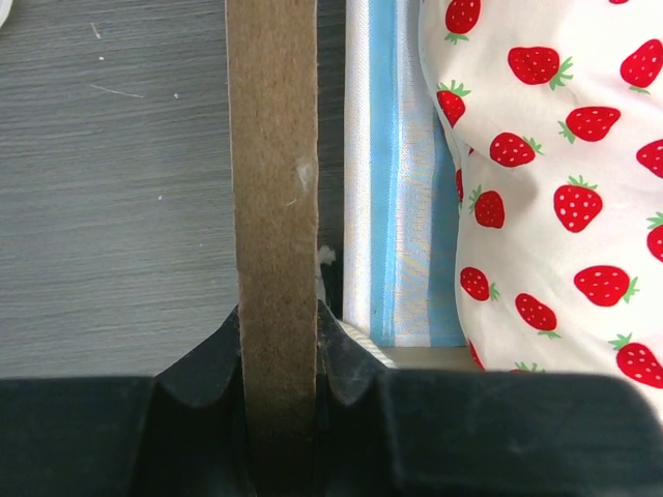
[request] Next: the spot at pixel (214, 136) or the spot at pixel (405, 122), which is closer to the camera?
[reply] the spot at pixel (405, 122)
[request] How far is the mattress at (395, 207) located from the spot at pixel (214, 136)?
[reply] ~151 mm
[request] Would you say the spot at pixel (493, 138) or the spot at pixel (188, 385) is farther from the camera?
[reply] the spot at pixel (493, 138)
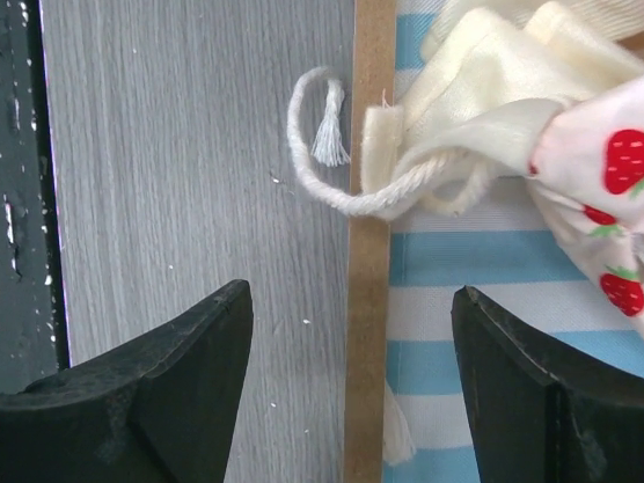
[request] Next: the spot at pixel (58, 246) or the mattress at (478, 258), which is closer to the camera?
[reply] the mattress at (478, 258)
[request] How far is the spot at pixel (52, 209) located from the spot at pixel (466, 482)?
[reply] ~241 mm
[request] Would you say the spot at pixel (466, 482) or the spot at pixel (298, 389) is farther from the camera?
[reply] the spot at pixel (298, 389)
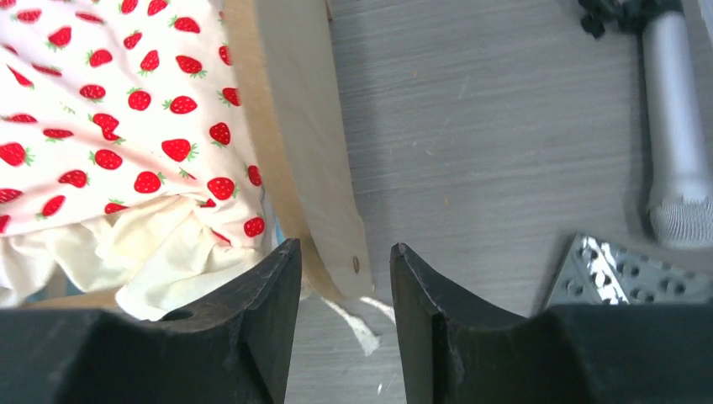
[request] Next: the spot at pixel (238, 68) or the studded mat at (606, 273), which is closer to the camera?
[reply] the spot at pixel (238, 68)
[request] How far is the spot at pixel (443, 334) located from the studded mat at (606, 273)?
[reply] ~314 mm
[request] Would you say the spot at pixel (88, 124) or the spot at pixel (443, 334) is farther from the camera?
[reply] the spot at pixel (88, 124)
